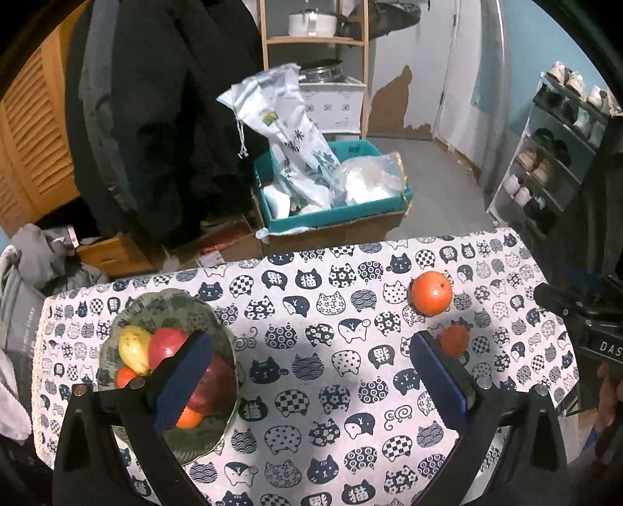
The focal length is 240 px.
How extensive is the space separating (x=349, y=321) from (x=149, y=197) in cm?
46.9

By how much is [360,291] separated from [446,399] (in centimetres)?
28.7

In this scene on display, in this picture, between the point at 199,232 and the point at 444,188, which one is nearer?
the point at 199,232

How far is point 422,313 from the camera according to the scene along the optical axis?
12.64 inches

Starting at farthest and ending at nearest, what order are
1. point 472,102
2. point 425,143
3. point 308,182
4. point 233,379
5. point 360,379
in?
point 425,143 > point 472,102 > point 308,182 > point 360,379 > point 233,379

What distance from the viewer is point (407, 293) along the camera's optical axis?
0.354 m

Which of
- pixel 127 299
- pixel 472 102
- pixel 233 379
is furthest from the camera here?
pixel 472 102

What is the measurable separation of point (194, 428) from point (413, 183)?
134.7 cm

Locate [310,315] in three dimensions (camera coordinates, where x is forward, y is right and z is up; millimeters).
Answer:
(325, 1, -73)

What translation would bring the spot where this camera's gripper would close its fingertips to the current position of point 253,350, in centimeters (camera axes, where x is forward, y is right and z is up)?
(15.2, -7.1, -7.7)

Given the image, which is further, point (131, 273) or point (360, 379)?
point (131, 273)

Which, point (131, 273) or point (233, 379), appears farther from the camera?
point (131, 273)

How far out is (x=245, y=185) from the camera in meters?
0.569

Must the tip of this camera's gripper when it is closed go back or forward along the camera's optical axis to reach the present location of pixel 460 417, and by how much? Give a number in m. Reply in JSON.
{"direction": "back", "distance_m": 0.075}

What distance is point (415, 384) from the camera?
0.273 metres

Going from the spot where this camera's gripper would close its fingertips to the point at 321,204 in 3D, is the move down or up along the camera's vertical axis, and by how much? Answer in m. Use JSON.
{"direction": "up", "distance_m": 0.164}

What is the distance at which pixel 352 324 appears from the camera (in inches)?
12.74

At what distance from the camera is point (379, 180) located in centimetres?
53.2

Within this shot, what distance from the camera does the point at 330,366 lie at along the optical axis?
281mm

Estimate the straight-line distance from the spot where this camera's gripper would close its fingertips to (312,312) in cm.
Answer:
20.1

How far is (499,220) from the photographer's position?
98.9 centimetres

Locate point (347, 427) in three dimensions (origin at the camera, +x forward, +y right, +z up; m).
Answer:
(0.236, 0.046, -0.199)

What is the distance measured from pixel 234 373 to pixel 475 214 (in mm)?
1323

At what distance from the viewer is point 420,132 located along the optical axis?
4.958 ft

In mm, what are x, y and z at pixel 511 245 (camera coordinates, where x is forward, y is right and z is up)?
(392, 450, 40)

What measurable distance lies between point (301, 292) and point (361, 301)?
0.089m

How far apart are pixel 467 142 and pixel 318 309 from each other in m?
1.746
